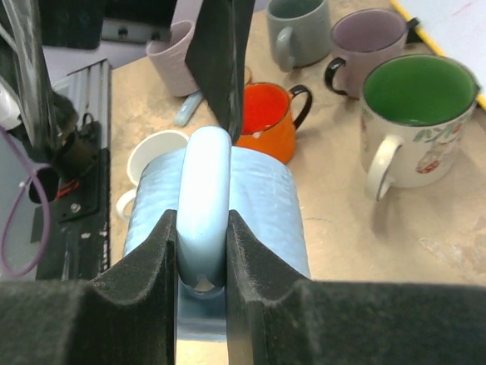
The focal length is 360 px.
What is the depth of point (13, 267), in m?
0.531
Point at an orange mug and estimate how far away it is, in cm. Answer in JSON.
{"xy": [269, 127], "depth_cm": 42.0}
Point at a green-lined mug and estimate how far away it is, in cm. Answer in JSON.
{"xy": [421, 89], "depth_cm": 39.2}
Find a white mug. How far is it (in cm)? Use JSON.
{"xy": [164, 142], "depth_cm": 47.6}
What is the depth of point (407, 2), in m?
0.539
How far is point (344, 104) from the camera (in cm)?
51.2
